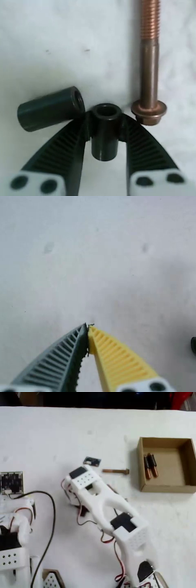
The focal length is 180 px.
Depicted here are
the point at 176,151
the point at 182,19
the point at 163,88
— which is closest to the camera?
the point at 182,19

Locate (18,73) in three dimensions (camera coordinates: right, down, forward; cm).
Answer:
(-4.7, -1.5, 11.3)

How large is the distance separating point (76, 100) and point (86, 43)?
34 millimetres

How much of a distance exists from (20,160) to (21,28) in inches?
3.82

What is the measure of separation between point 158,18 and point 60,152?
0.086 m

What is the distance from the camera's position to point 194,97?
120 millimetres

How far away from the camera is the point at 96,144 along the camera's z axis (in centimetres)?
12.5

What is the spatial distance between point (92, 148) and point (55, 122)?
3.3cm

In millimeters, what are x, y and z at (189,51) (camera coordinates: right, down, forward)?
(55, -27, 107)

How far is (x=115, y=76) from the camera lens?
0.115m

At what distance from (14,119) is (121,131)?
0.073 m

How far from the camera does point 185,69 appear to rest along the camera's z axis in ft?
0.367

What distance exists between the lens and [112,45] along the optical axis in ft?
0.348

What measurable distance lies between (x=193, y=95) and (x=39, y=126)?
10.3 centimetres

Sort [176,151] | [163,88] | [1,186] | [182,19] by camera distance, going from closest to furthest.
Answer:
[1,186]
[182,19]
[163,88]
[176,151]

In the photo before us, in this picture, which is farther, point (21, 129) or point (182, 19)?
point (21, 129)

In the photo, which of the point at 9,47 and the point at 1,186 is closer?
the point at 1,186

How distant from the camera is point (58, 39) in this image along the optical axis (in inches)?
4.12

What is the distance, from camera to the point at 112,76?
0.115 m

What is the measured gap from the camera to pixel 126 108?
0.416ft

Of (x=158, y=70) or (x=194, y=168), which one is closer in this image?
(x=158, y=70)

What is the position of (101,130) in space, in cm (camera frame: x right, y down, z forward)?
(0.3, 2.1, 11.8)

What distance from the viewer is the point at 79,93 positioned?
0.119 m
